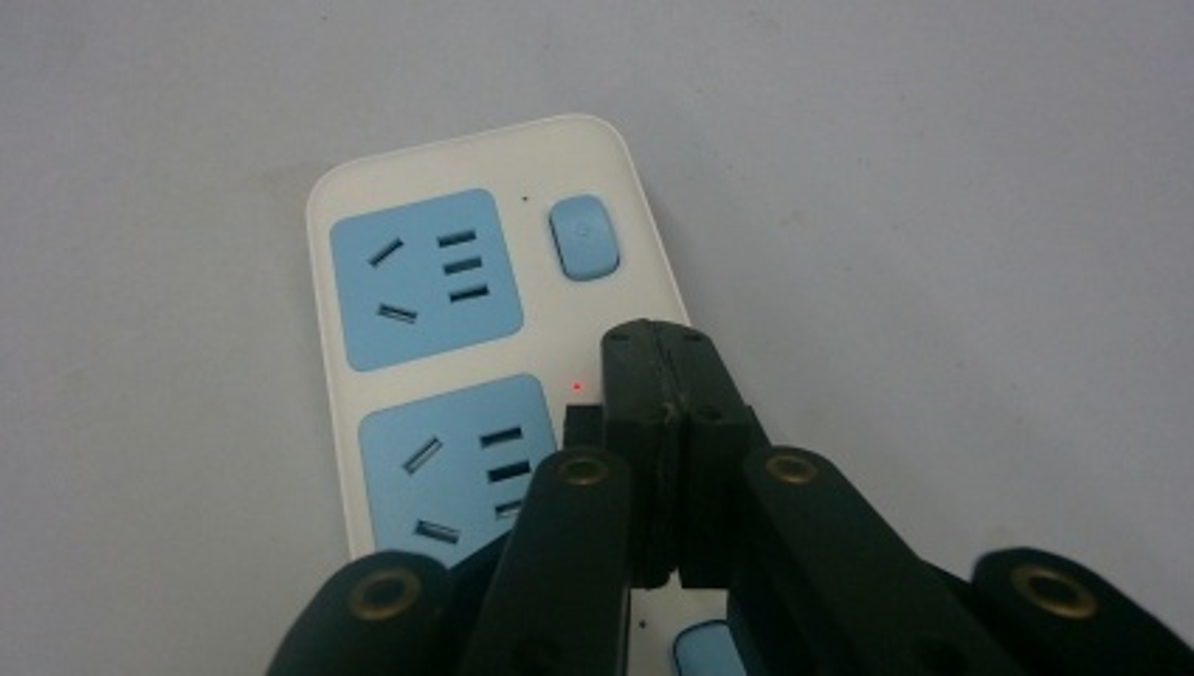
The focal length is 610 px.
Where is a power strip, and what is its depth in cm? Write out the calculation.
Position in the image: (485, 246)
Edges: (327, 366), (686, 315)
Apparent size = √((686 − 327)² + (366 − 315)²) = 363 px
True size ≈ 6.9 cm
Depth = focal length × true size / apparent size = 610 × 6.9 / 363 = 11.6 cm
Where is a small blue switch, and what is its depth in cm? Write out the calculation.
Position in the image: (581, 232)
Edges: (559, 245), (613, 230)
Apparent size = √((613 − 559)² + (245 − 230)²) = 56 px
True size ≈ 1.1 cm
Depth = focal length × true size / apparent size = 610 × 1.1 / 56 = 12.0 cm
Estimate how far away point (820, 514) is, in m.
0.063
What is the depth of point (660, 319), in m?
0.118
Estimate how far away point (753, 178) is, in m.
0.162
